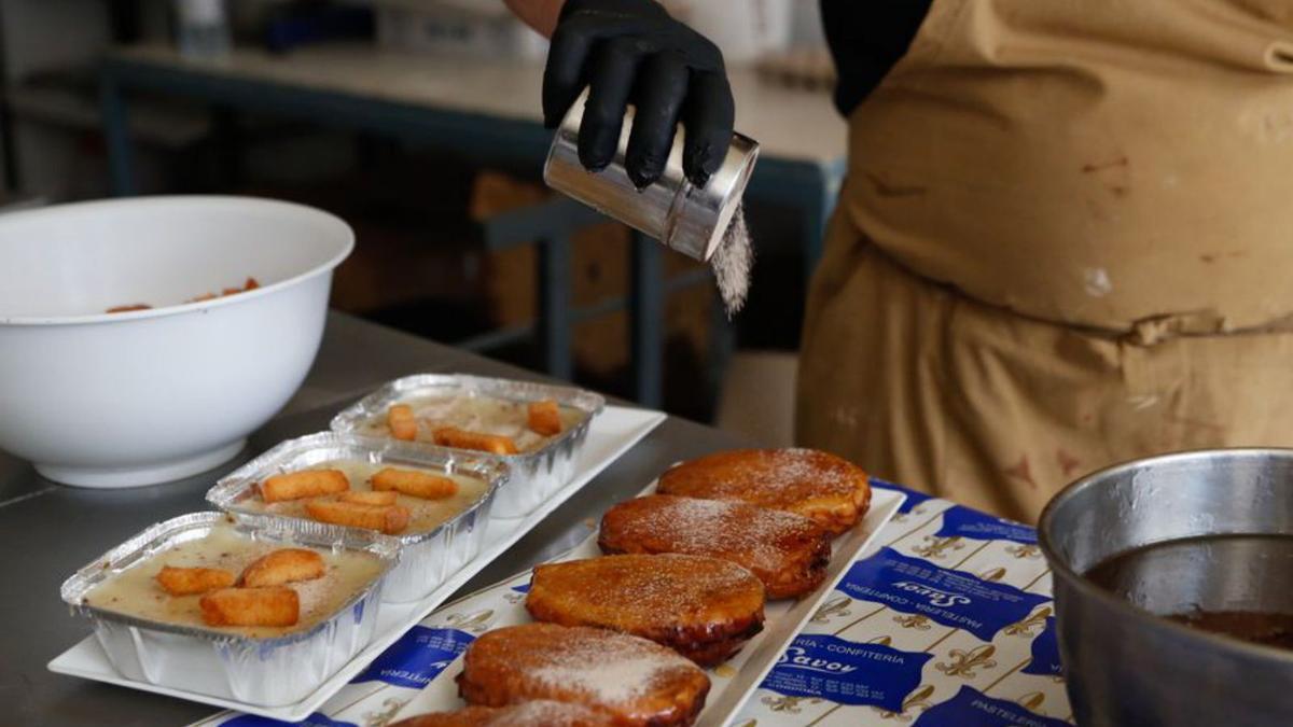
From where the picture was taken, the white rectangular platter @ column 401, row 618 is about 1.10 m away.
Of the aluminum foil tray @ column 226, row 649 and the blue metal table, the one farther from the camera is the blue metal table.
Weighing the metal table leg @ column 648, row 321 against pixel column 962, row 449 for camera distance, the nearer is pixel column 962, row 449.
The range from the camera to the metal sugar shaker is 1.14 m.
